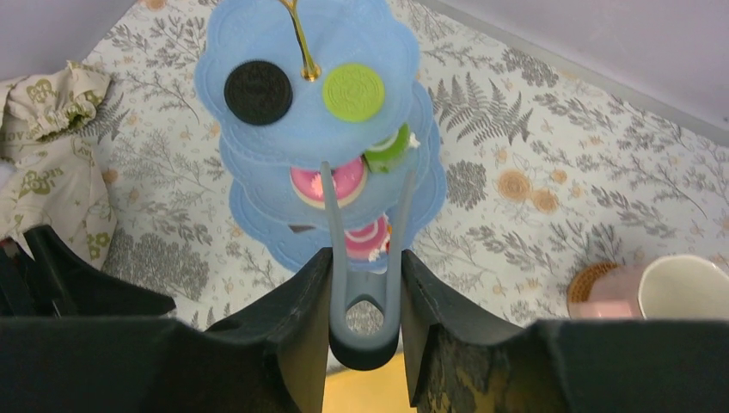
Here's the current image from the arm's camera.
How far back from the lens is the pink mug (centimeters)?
31.3 cm.
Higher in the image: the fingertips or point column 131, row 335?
The fingertips.
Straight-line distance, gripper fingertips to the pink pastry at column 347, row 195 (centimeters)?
17.8 cm.
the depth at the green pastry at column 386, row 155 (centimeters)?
32.2 cm.
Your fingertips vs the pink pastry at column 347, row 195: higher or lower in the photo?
Lower.
